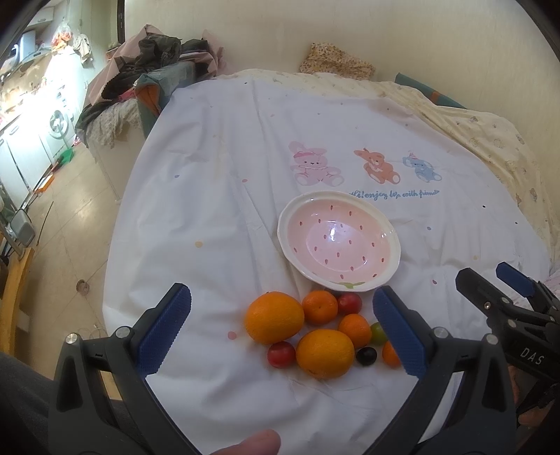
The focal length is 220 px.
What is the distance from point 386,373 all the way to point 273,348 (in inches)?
5.45

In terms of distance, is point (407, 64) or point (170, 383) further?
point (407, 64)

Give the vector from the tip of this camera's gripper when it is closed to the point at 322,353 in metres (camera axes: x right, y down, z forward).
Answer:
(0.040, 0.088, 0.047)

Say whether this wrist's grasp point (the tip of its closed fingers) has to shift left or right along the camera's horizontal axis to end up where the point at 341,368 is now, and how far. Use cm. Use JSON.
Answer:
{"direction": "right", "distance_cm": 5.9}

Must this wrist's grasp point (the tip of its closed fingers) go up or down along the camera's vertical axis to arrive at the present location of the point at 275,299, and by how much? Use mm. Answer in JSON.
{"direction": "down", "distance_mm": 41}

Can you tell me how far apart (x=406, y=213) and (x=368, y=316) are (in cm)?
24.2

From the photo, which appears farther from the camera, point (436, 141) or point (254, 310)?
point (436, 141)

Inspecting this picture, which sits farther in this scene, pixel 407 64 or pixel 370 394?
pixel 407 64

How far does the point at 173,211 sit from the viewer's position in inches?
12.09

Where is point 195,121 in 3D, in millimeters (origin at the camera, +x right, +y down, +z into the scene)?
(-207, -250, 450)

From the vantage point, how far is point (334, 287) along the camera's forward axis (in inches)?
9.81

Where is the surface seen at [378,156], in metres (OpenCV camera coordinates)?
(0.258, -0.179, 0.509)

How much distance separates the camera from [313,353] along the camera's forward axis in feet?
0.592

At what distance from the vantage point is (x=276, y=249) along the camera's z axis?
0.986 ft

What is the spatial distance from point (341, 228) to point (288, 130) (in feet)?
1.062

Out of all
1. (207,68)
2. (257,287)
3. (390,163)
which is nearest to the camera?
(257,287)

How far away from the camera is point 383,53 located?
1.234m

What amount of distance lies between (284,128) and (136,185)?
396 mm

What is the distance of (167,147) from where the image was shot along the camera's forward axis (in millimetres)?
391

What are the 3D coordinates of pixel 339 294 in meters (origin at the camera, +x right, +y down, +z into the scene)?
(0.074, 0.088, 0.255)

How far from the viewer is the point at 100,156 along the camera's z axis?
58.0 cm

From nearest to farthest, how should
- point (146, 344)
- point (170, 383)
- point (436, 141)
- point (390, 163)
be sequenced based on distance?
1. point (146, 344)
2. point (170, 383)
3. point (390, 163)
4. point (436, 141)

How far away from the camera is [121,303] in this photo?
8.58 inches

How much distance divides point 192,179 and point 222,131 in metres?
0.195

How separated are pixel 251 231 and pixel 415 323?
26.8cm

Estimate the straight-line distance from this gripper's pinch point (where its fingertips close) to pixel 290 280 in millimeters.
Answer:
147

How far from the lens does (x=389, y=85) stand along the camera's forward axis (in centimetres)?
104.1
